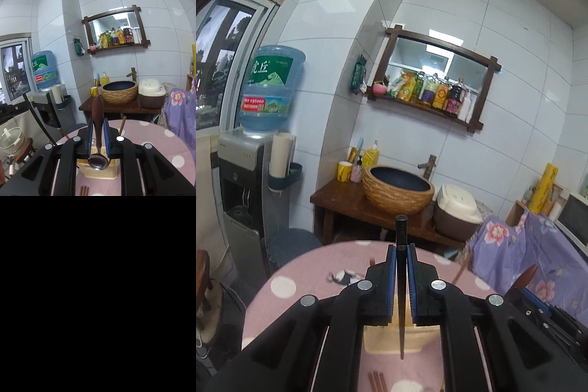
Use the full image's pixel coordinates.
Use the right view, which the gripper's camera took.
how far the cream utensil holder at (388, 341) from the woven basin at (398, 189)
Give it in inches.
25.0 in

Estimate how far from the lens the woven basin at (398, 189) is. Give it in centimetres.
82.2 cm

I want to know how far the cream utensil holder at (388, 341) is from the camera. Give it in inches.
10.2 in

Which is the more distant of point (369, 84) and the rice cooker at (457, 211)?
Point (369, 84)

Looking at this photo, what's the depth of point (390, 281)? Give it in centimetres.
8.2 cm

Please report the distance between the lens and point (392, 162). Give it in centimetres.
121.9 cm

